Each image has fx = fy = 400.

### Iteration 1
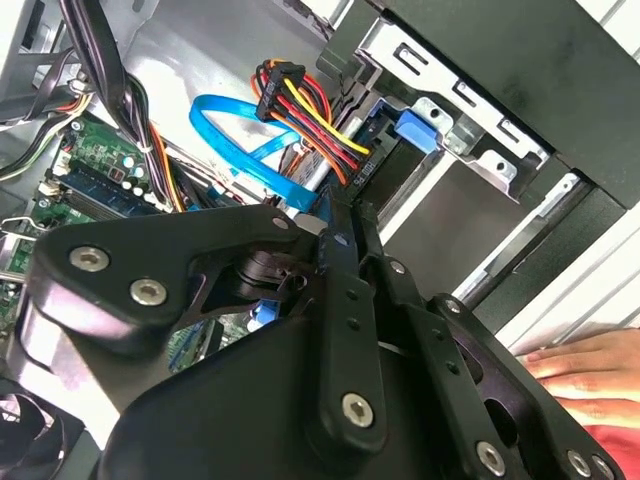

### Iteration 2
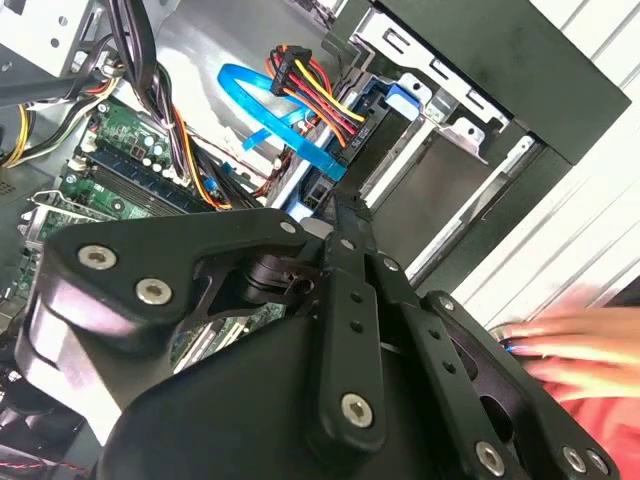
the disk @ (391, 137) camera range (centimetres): 20.1
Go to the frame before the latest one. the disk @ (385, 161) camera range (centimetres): 16.4
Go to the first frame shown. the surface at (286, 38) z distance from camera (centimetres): 28.2
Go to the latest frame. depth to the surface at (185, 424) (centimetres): 5.7
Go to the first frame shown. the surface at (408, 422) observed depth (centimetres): 7.7
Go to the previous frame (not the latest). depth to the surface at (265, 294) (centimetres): 11.5
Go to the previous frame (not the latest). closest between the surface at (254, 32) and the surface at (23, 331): surface at (23, 331)
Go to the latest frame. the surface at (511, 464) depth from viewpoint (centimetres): 6.7
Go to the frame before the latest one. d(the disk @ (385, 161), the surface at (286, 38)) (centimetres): 16.9
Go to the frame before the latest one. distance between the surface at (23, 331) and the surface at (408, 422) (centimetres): 7.4
